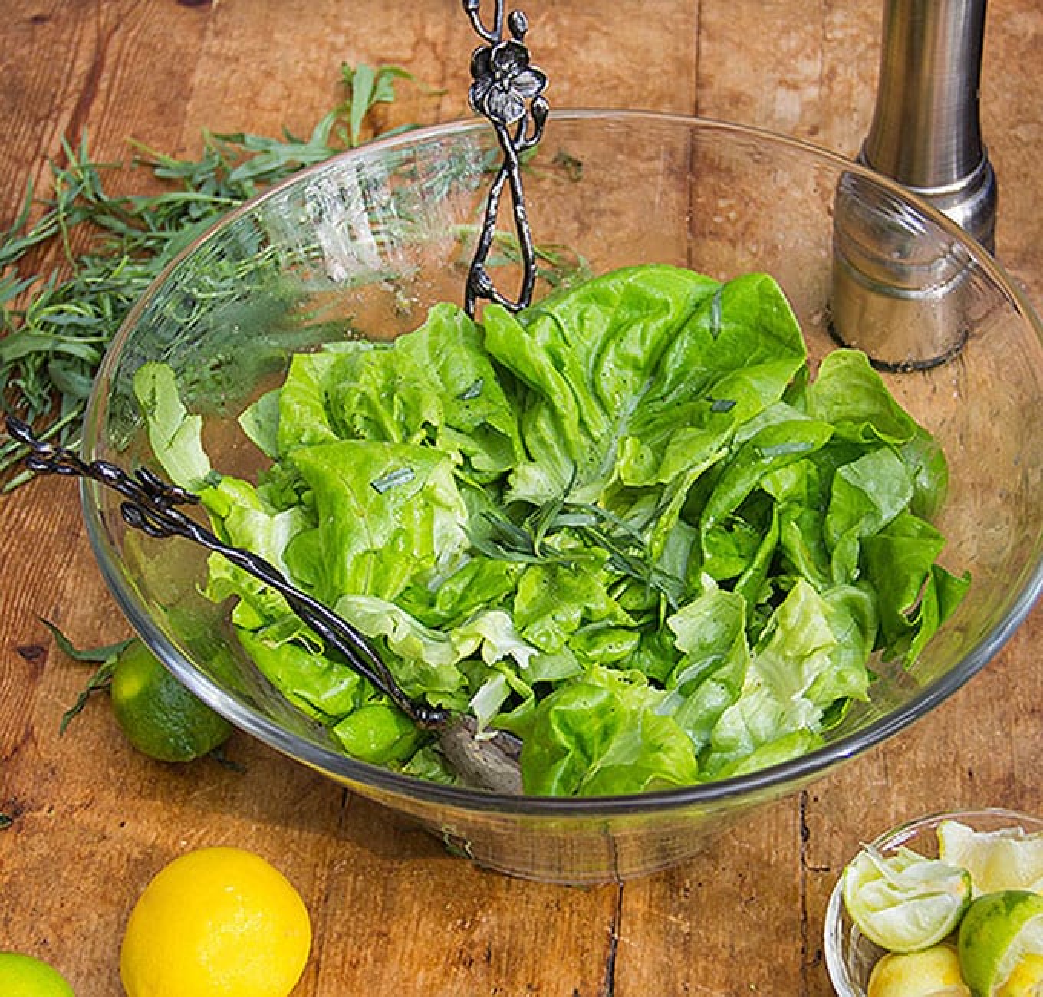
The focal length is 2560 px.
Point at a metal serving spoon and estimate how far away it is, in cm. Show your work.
Position in the image: (338, 632)
Edge pixels: (11, 416), (517, 775)
Span in pixels = sqrt((517 - 11)^2 + (775 - 416)^2) = 620 px
Actual span: about 19.8 cm
Depth = focal length * actual span / span in pixels = 2560 * 19.8 / 620 = 81.8 cm
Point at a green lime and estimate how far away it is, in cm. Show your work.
Position in the image: (904, 898)
Edge pixels: (841, 888), (967, 907)
Span in pixels = sqrt((967 - 841)^2 + (907 - 888)^2) = 127 px
Actual span: about 4.1 cm
Depth = focal length * actual span / span in pixels = 2560 * 4.1 / 127 = 82.6 cm
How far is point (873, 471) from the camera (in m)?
0.86
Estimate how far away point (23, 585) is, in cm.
99.3
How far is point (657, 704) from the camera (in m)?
0.82
